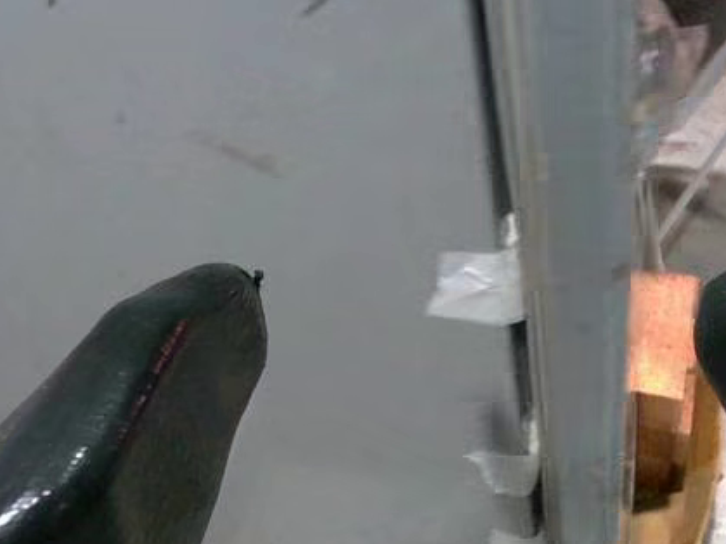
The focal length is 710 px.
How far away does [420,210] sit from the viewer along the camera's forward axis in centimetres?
24.6

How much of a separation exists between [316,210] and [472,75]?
0.277 feet

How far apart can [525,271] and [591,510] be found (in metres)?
0.18

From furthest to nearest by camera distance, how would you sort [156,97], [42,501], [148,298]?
[156,97]
[148,298]
[42,501]

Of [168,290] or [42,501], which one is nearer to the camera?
[42,501]

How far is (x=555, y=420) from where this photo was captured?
313 millimetres

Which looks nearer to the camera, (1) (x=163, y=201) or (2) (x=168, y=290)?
(2) (x=168, y=290)

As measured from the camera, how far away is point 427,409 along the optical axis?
1.088ft

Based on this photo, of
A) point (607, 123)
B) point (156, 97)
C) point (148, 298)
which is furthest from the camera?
point (156, 97)

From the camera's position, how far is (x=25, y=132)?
290 mm

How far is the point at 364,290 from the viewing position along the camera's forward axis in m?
0.28

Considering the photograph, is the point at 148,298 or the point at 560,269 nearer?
the point at 148,298

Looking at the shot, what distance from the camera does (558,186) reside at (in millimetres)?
226

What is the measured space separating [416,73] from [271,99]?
5.2 centimetres

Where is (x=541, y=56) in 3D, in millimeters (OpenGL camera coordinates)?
(51, 61, -196)

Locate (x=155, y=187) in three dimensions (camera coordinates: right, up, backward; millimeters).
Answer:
(-80, 33, -286)

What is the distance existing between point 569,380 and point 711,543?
671 mm

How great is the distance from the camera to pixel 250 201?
0.893 feet

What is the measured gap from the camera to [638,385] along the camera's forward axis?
764mm

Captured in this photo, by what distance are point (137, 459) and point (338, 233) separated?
20.3 centimetres

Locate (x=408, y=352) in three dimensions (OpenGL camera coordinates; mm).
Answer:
(20, -35, -306)

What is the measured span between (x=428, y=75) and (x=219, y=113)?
0.08m

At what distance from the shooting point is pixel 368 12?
0.656 ft
